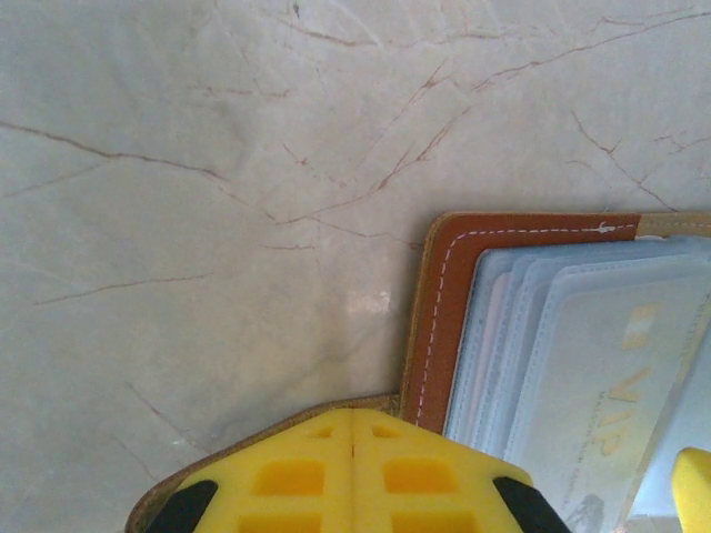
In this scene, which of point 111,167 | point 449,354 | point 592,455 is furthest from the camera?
point 592,455

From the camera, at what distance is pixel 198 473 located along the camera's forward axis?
0.066m

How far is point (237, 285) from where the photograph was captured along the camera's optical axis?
7.3 cm

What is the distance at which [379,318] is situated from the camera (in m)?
0.087

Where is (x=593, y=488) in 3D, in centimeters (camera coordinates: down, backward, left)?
(5.9, -11.6, -6.6)

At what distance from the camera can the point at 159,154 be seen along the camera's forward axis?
0.202 feet

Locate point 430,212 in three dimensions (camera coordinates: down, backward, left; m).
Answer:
(-0.011, -0.083, -0.015)

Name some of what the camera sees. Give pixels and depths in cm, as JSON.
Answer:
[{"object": "pale card", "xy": [606, 389], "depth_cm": 10.1}]

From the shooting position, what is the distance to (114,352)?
0.228 feet

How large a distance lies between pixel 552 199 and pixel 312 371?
0.206 ft

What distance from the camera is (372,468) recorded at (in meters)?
0.066

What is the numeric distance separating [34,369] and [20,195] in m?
0.027

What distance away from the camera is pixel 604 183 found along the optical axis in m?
0.099

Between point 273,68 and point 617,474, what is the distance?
132mm

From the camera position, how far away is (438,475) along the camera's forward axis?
0.230ft

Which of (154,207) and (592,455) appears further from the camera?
(592,455)

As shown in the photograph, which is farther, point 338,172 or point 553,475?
point 553,475

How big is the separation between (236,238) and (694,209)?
120mm
